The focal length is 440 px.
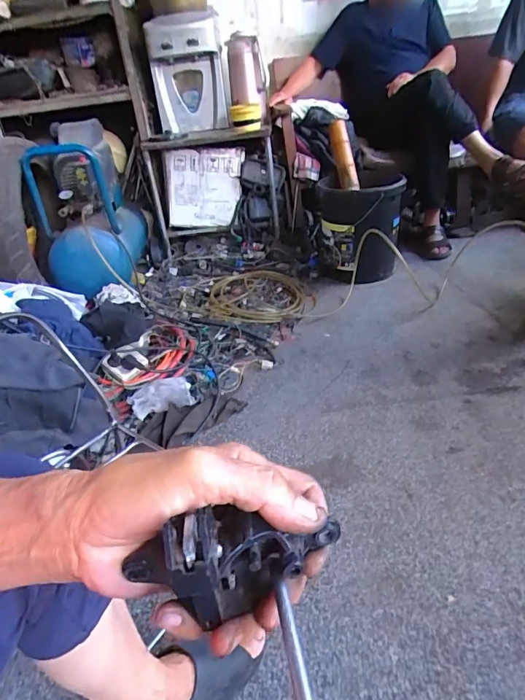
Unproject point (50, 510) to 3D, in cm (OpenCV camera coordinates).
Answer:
(-9.7, 7.3, 20.3)

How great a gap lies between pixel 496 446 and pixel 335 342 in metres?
0.52

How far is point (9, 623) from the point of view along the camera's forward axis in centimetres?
29.5

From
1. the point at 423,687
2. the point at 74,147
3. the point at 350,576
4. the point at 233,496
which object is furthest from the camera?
the point at 74,147

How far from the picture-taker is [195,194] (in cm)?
173.8

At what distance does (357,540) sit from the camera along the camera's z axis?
748 millimetres

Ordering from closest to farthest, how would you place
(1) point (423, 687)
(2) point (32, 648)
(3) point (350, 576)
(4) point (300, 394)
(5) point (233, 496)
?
(5) point (233, 496) < (2) point (32, 648) < (1) point (423, 687) < (3) point (350, 576) < (4) point (300, 394)

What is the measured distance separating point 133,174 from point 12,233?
698mm

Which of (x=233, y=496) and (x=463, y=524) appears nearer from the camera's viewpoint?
(x=233, y=496)

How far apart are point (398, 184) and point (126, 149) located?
108.1 cm

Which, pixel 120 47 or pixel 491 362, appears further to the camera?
pixel 120 47

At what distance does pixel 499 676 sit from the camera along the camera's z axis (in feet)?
1.83

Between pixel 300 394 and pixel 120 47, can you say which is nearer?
pixel 300 394

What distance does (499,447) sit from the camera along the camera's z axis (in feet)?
2.90

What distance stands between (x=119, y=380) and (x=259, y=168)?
1.06m

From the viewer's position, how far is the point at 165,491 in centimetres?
18.3

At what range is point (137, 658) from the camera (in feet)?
1.49

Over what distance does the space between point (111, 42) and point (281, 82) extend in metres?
0.82

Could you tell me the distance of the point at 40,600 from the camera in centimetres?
32.6

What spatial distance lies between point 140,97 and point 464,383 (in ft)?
5.41

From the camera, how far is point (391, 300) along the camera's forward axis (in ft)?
4.80

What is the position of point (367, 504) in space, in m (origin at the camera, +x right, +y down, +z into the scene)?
(0.192, 0.280, 0.804)

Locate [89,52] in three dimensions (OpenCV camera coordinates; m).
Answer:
(-0.611, -1.051, 1.559)
